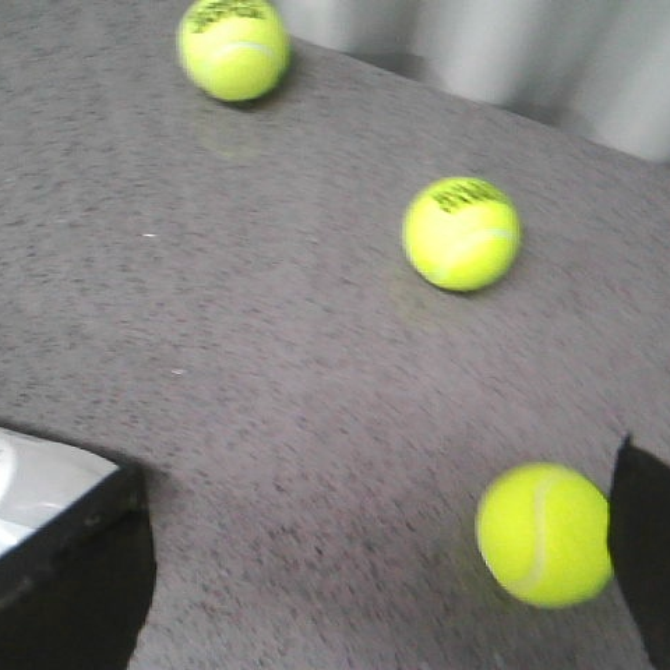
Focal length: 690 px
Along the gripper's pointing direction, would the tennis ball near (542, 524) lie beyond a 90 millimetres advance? Yes.
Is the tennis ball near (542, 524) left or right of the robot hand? right
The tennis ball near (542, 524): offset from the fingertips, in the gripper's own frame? Right: 77 millimetres, down: 131 millimetres, forward: 170 millimetres.
